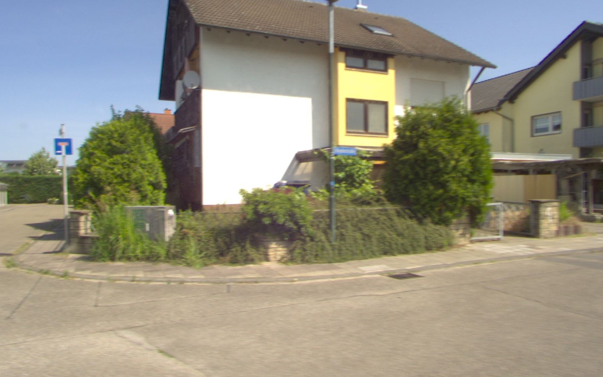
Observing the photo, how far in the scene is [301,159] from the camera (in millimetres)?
16007

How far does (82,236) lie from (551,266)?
10.1 m

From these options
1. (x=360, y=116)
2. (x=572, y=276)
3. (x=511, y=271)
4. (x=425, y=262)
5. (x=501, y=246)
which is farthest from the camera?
(x=360, y=116)

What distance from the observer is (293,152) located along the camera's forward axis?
16.0m

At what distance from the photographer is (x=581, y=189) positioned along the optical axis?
58.7 ft

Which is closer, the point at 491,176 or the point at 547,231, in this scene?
the point at 491,176

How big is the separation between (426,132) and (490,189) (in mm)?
2099

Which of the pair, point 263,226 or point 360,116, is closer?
point 263,226

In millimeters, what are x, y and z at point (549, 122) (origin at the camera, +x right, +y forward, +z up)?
(16613, 28658, 4280)

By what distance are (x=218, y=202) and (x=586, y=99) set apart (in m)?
24.0

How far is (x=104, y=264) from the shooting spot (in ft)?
26.5

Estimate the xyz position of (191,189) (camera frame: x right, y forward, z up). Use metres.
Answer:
(-4.38, 15.87, -0.02)

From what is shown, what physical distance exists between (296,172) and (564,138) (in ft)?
68.0

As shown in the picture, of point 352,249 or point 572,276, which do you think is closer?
point 572,276

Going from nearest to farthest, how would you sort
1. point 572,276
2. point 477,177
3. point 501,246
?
point 572,276
point 477,177
point 501,246

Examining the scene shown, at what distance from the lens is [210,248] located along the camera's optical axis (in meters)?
8.12

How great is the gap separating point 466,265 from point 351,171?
6001 mm

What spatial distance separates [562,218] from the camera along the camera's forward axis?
39.7 feet

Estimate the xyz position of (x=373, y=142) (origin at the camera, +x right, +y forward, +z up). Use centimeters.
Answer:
(285, 1657, 179)

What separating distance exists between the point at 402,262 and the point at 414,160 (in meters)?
2.52

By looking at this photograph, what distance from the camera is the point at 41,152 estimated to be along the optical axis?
7165 centimetres

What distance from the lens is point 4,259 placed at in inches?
372

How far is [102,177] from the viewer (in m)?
12.9
